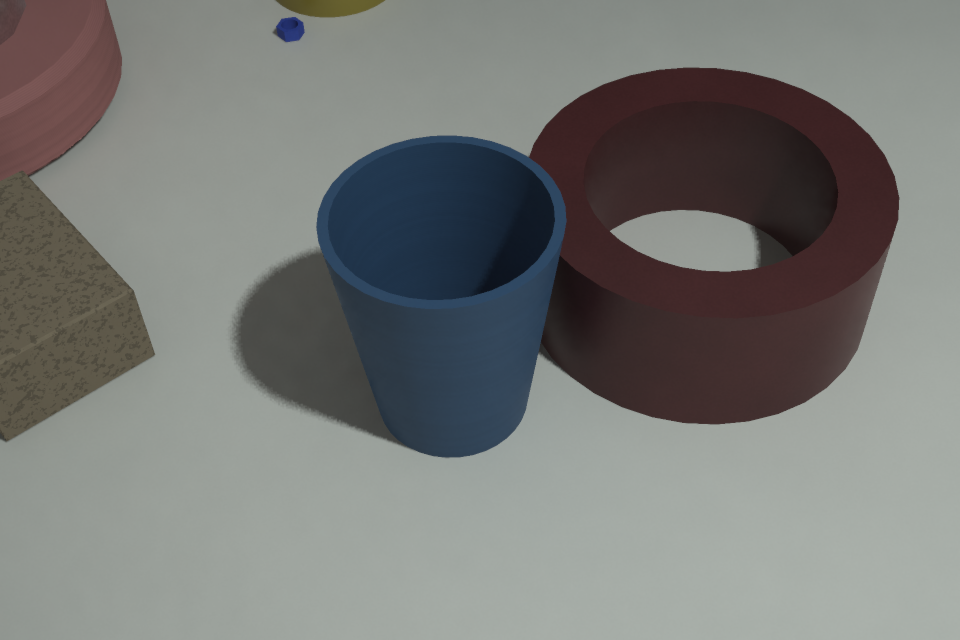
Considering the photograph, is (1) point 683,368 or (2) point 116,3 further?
(2) point 116,3

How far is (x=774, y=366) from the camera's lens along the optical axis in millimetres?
362

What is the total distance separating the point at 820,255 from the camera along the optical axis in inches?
14.08

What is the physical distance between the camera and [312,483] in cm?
36.8

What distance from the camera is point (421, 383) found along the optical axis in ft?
1.114

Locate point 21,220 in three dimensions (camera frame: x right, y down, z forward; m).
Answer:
(-0.146, -0.032, 0.399)

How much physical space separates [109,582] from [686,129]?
0.745ft

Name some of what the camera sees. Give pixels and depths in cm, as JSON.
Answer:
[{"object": "nut", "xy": [290, 29], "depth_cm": 50.9}]

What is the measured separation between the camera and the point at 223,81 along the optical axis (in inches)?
19.52

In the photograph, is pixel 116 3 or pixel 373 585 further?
pixel 116 3

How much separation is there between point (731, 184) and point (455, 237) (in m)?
0.110

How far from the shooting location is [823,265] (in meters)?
0.355

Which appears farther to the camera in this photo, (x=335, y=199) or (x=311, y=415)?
(x=311, y=415)

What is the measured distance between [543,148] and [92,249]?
0.143m

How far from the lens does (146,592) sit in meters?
0.345

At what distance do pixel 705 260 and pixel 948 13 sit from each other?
0.180m

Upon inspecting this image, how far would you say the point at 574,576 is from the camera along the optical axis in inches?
13.60

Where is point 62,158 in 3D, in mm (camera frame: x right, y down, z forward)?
(-155, -60, 467)
